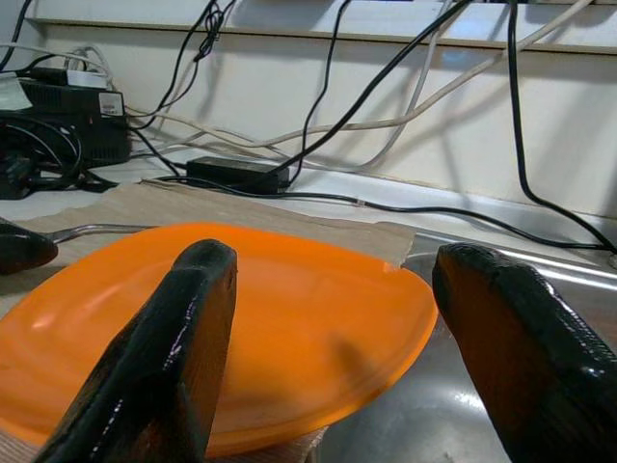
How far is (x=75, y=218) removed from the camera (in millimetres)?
358

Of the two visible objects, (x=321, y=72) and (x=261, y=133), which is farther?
(x=261, y=133)

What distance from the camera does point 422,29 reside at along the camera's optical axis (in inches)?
16.38

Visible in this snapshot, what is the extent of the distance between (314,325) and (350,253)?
95mm

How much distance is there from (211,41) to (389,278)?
37.9 cm

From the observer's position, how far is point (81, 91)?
0.532 meters

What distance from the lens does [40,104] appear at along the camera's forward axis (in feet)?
1.714

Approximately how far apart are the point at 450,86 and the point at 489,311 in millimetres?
363

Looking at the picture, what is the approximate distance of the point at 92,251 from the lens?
0.296 metres

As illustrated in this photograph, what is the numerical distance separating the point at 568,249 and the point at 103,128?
2.082ft

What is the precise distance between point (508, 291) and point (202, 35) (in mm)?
581

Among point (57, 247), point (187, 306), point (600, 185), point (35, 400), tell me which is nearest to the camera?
point (187, 306)

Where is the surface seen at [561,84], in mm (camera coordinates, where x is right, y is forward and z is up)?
(272, 412, 152)

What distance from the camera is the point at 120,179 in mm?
496

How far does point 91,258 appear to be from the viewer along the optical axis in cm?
26.2

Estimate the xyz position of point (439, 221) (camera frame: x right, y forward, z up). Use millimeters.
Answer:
(161, 474, 5)

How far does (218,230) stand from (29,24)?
612mm

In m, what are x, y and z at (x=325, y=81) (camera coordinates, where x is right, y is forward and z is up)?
(0.021, 0.491, 0.184)

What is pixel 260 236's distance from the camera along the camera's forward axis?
32.8 centimetres

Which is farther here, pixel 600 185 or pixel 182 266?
pixel 600 185

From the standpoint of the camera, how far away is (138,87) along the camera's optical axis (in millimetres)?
618

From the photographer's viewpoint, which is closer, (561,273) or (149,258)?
(149,258)

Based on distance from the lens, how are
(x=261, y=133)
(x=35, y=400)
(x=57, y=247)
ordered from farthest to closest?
1. (x=261, y=133)
2. (x=57, y=247)
3. (x=35, y=400)
